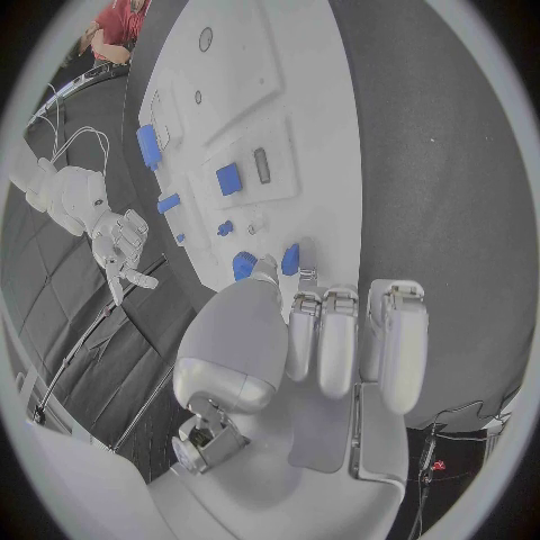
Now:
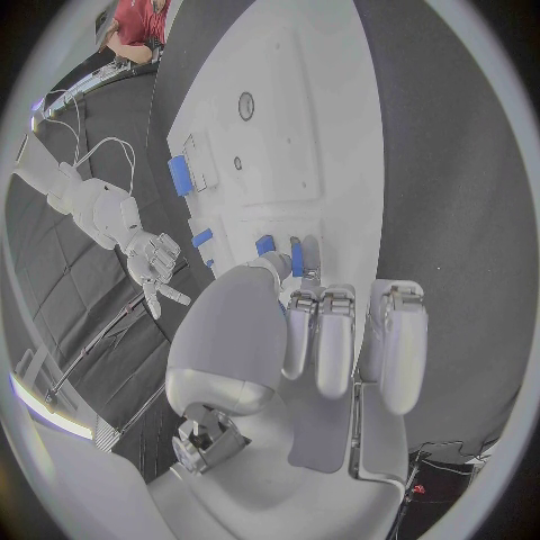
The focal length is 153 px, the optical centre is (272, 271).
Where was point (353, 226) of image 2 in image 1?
[324, 109]
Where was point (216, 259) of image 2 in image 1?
[187, 232]
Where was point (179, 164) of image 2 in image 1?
[147, 133]
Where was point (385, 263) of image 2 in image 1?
[371, 151]
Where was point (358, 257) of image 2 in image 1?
[336, 146]
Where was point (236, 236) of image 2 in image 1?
[202, 190]
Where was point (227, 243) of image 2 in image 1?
[194, 204]
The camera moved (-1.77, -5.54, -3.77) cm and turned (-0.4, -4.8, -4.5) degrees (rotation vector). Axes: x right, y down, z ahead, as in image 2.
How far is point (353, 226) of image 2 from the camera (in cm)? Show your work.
Same point in image 1: (324, 109)
Lens distortion: too large to triangulate
Depth ≈ 11.1 cm
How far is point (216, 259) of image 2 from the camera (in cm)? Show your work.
Same point in image 1: (187, 232)
Lens distortion: too large to triangulate
Depth ≈ 30.5 cm
